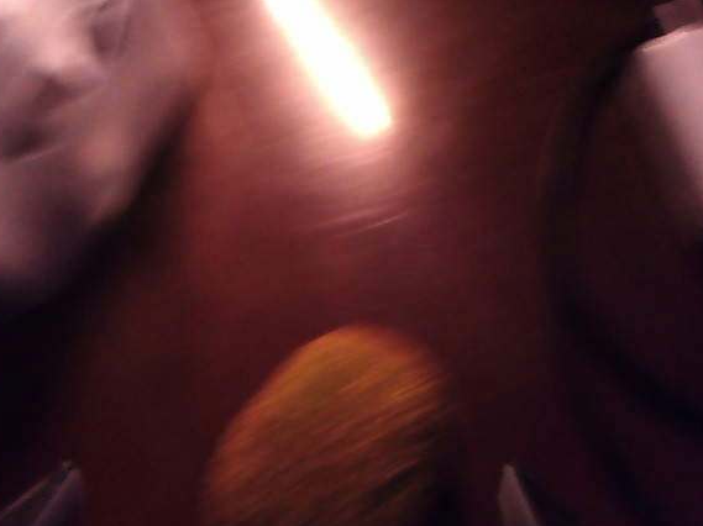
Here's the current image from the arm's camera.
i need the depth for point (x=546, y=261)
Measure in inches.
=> 8.0 in
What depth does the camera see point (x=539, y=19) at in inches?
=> 9.8 in
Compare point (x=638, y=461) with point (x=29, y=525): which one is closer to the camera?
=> point (x=29, y=525)
